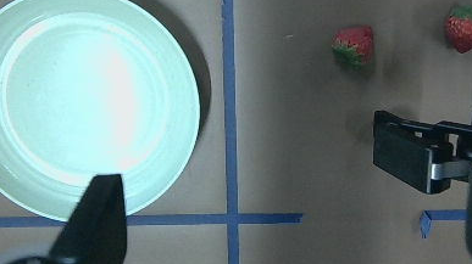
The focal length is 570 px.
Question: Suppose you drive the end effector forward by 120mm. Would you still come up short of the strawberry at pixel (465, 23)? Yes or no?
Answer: yes

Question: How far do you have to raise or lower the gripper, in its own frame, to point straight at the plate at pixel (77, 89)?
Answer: down 58mm

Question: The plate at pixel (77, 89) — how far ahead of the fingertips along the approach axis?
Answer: around 307mm

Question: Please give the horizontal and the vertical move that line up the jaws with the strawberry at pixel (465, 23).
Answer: right 144mm, then up 1mm

